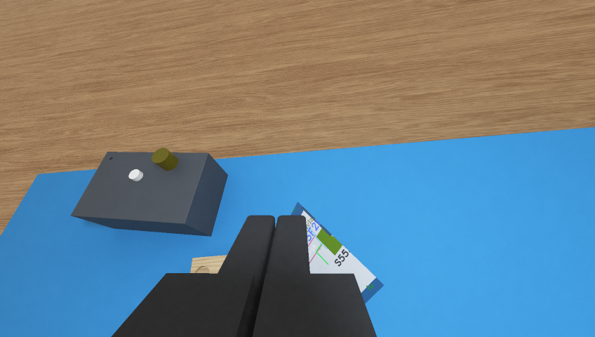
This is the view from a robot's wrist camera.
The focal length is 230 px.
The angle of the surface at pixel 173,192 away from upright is 90°.
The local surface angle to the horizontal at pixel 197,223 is 90°.
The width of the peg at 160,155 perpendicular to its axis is 25 mm.
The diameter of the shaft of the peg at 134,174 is 16 mm.
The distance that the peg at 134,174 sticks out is 8 mm.
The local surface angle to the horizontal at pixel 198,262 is 1°.
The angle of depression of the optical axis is 60°.
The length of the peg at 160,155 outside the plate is 23 mm.
